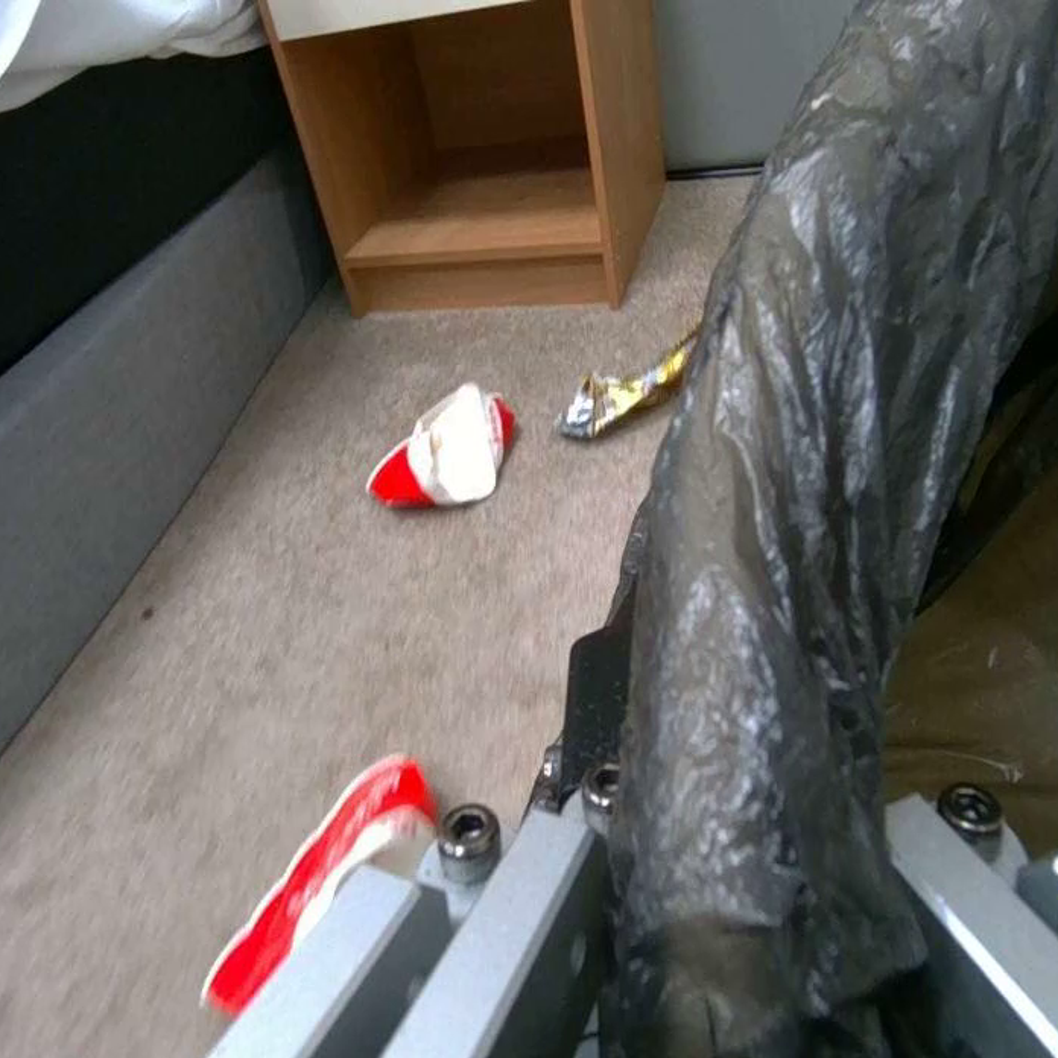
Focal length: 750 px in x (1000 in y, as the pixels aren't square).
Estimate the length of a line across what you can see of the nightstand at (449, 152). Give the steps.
Actual span ≈ 44.1 cm
Edge pixels: (306, 157), (660, 146)
Span in pixels = √((660 − 306)² + (157 − 146)²) = 354 px
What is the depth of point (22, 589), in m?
0.57
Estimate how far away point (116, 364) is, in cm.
64.4
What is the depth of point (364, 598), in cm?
65.1
